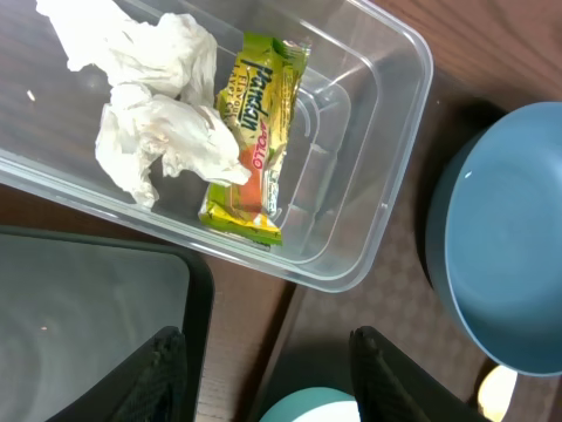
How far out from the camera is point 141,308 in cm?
24.0

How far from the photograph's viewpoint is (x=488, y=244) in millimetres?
327

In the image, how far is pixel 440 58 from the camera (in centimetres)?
31.4

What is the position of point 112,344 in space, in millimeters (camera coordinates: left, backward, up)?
(106, -234, -84)

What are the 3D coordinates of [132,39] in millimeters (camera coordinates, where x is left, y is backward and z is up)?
(81, -204, 94)

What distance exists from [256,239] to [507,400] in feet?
0.883

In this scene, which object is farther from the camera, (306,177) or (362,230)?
(306,177)

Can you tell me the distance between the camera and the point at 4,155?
0.212 m

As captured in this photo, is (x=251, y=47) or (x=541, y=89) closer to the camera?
(x=251, y=47)

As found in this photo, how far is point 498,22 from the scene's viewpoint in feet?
1.090

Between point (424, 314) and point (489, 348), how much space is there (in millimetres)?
49

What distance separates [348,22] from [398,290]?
7.83 inches

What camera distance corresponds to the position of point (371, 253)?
0.177m

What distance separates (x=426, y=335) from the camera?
0.310 metres

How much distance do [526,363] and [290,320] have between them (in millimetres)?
181

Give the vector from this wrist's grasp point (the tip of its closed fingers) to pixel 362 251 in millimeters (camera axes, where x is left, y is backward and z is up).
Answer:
(-42, -81, 15)

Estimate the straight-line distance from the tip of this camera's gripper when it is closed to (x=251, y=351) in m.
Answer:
0.182

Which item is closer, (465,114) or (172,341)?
(172,341)

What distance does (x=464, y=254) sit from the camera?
319 millimetres

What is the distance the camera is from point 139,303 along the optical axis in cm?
24.0

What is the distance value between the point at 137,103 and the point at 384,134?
132 mm

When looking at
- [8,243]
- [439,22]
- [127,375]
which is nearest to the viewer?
[127,375]

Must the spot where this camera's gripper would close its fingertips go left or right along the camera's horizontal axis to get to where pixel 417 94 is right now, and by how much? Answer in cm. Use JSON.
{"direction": "right", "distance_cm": 7.2}

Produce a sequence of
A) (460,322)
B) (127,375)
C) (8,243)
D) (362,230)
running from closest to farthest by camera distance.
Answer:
1. (127,375)
2. (362,230)
3. (8,243)
4. (460,322)

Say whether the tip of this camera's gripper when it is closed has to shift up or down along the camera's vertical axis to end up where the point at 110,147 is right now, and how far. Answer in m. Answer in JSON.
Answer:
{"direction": "up", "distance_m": 0.068}

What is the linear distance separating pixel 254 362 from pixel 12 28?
0.259 metres

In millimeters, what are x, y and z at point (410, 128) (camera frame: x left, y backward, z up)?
(-63, -190, 41)
